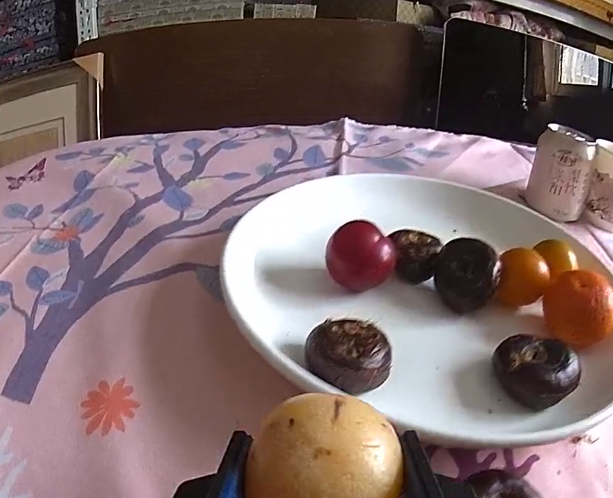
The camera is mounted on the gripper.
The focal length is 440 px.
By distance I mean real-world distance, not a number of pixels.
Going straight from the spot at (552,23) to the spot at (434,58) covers 515 mm.
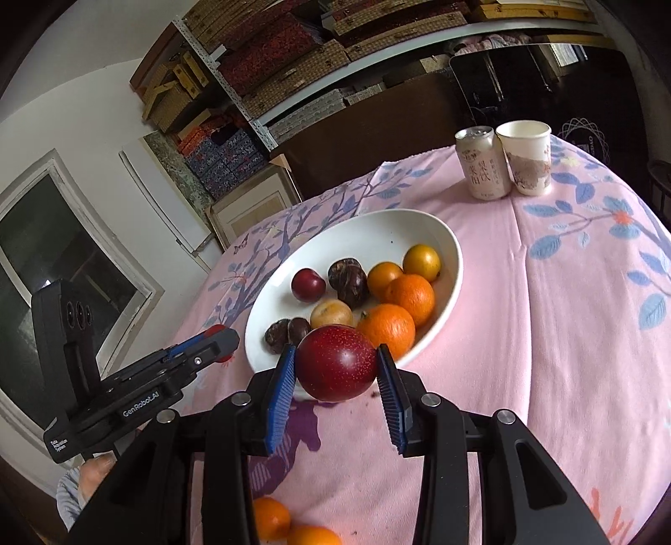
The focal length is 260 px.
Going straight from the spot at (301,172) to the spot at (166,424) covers 1251 mm.
